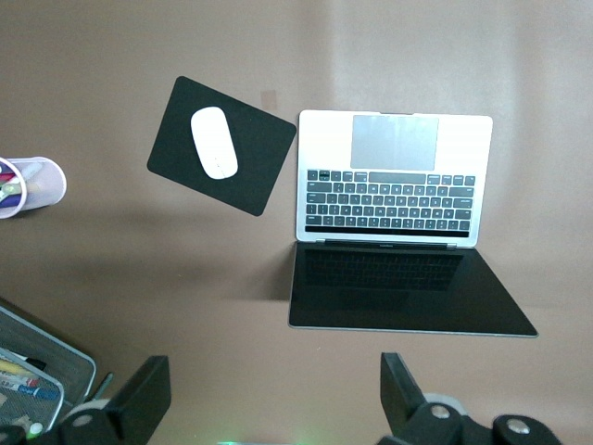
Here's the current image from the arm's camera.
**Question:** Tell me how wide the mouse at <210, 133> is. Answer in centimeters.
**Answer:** 5.7 cm

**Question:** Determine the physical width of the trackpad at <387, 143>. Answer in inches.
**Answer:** 3.2 in

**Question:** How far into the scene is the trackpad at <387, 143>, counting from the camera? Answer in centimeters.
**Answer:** 57.0 cm

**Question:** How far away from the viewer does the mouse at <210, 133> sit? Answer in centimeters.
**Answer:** 56.0 cm

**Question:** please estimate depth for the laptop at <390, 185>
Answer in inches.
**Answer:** 23.0 in

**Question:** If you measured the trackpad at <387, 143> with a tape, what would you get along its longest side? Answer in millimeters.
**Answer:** 133 mm

